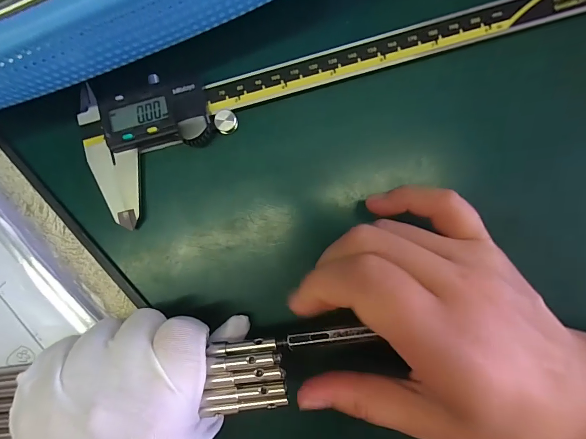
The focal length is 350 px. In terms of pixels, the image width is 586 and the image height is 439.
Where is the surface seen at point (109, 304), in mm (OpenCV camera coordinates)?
(-107, 50, 192)

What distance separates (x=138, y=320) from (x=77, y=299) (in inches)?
2.22

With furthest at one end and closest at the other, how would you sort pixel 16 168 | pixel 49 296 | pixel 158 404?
1. pixel 16 168
2. pixel 49 296
3. pixel 158 404

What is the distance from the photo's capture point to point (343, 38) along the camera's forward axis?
19.2 centimetres

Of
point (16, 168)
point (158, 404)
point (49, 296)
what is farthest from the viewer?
point (16, 168)

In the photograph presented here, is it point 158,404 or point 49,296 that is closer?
point 158,404

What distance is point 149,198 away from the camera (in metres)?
0.203

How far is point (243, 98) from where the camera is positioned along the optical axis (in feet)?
0.625

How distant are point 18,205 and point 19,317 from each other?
0.219 feet

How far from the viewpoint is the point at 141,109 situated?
0.186 meters

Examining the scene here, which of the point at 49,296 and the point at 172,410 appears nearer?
the point at 172,410

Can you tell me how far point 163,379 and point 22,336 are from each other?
0.104 m

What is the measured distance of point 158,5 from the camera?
0.193 meters

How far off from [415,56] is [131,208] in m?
0.171

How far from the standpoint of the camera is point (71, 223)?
197 millimetres

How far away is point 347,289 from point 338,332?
0.038 metres

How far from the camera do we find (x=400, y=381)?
148mm

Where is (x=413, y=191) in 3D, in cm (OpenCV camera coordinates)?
(5.3, -1.2, 16.3)

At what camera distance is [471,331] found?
0.398 ft

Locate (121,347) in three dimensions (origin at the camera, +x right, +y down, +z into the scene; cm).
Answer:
(-7.5, 5.6, 14.3)

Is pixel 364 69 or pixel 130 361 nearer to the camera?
pixel 130 361

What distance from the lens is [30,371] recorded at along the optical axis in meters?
0.141

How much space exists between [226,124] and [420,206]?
0.350 ft
